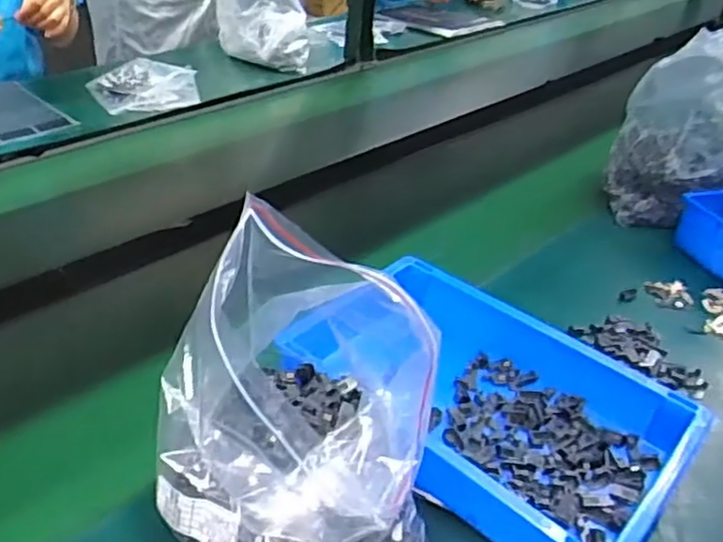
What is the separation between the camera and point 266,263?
0.43 metres

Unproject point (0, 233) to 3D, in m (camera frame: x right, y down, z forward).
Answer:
(-0.524, -0.055, 0.971)

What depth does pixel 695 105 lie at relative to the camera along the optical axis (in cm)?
98.2

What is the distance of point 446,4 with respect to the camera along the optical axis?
205.3cm

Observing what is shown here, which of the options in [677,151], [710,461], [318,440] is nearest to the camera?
[318,440]

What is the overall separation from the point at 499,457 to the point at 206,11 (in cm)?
144.7

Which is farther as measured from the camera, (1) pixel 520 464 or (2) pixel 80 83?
(2) pixel 80 83

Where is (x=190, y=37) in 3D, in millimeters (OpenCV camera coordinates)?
(-434, -594, 1735)

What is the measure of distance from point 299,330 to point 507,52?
1336 millimetres

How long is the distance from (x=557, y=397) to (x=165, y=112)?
0.88 meters

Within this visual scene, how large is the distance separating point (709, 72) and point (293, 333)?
0.70 meters

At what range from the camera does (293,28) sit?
1.46 meters

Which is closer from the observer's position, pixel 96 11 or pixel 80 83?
pixel 80 83

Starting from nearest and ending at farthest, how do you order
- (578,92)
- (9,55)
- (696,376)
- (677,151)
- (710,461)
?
1. (710,461)
2. (696,376)
3. (677,151)
4. (9,55)
5. (578,92)

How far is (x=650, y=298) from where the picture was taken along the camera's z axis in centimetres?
86.5

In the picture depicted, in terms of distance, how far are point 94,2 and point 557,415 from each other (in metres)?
1.62

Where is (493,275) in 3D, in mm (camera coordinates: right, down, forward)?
(161, 4, 893)

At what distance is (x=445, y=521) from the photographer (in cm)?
55.4

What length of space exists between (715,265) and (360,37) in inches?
35.56

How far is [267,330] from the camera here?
0.48 metres

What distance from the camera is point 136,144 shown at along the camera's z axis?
1172mm

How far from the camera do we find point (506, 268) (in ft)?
2.96

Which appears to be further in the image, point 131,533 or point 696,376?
point 696,376
